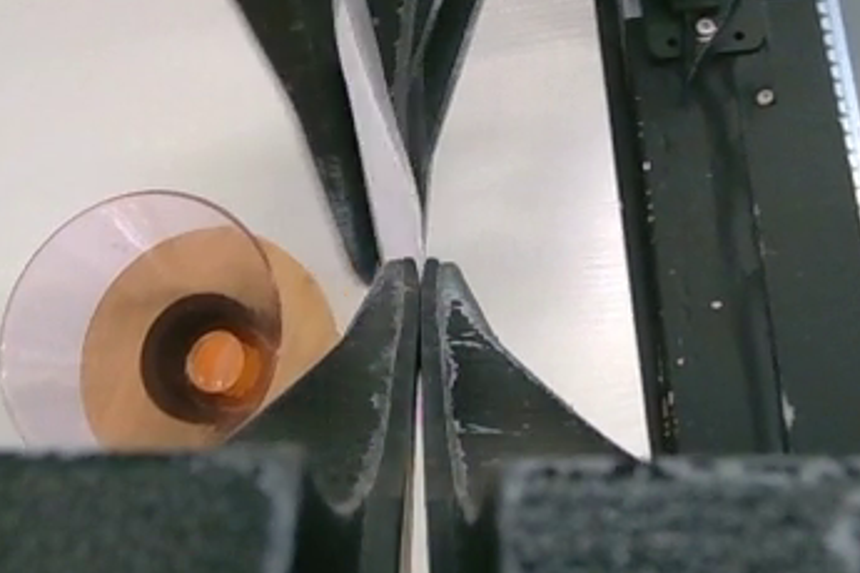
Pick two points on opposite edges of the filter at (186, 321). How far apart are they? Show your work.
True span ≈ 13.8 cm
Edge pixels: (3, 321), (332, 321)
Span in pixels = 332 - 3 = 329 px
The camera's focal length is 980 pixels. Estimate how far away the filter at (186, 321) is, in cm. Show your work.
Distance = focal length * true span / span in pixels = 980 * 13.8 / 329 = 41.1 cm
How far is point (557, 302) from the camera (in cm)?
56.6
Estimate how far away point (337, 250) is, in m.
0.59
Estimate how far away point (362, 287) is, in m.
0.58
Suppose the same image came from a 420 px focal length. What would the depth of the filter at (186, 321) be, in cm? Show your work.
Distance = focal length * true span / span in pixels = 420 * 13.8 / 329 = 17.6 cm
